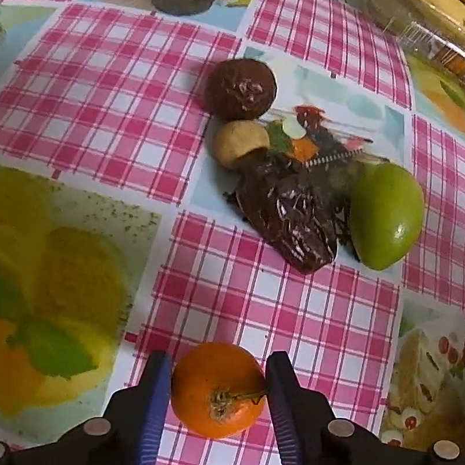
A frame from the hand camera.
With an aperture of 1.4cm, is the gripper wide enough for the dark wrinkled fruit near (277, 196)? (Y/N) -> N
Compared with the dark wrinkled fruit near (277, 196), which side is the green fruit near (387, 201) on in the image, left or right? -> right
